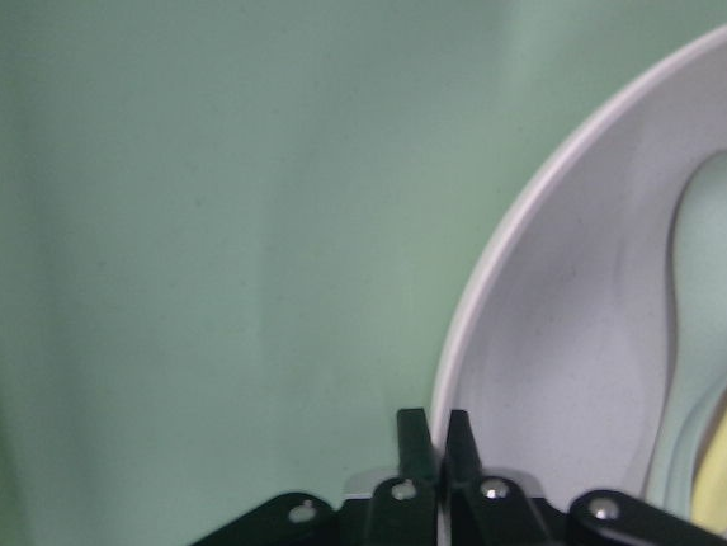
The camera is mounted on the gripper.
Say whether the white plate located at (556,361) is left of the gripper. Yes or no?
no

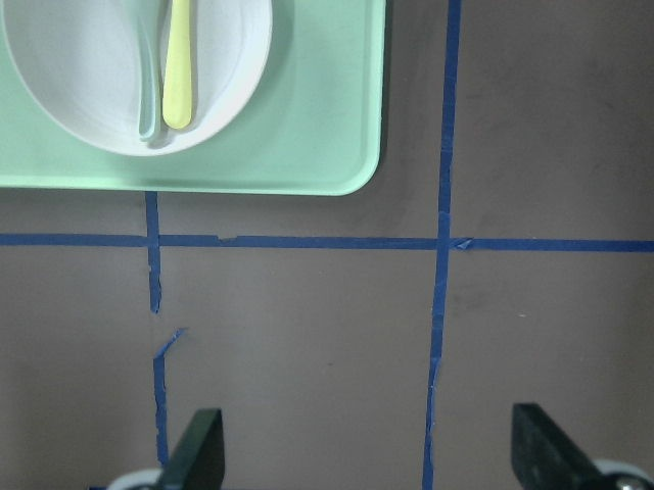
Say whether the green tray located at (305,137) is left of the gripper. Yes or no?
yes

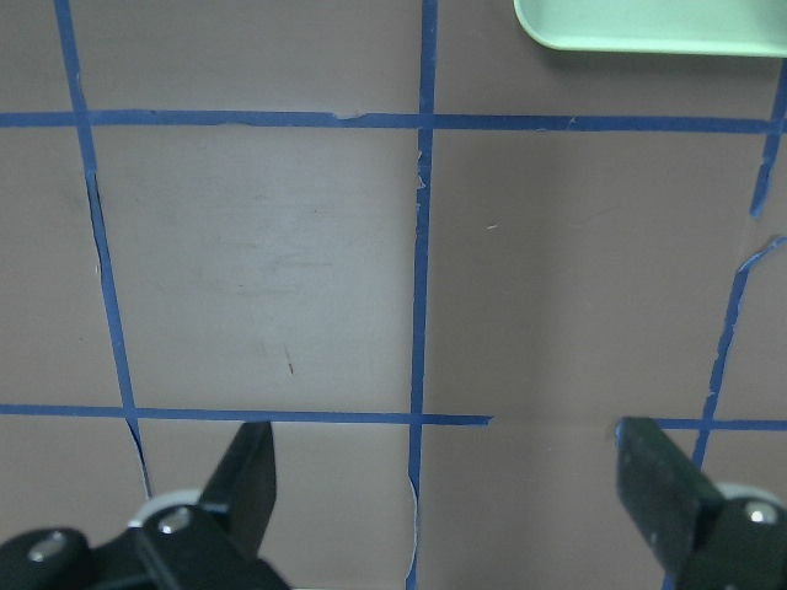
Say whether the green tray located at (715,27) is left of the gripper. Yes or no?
no

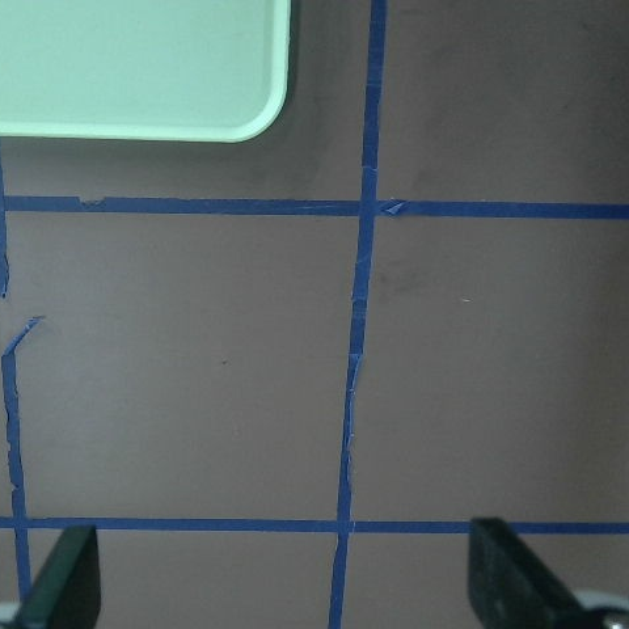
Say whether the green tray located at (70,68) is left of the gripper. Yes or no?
yes

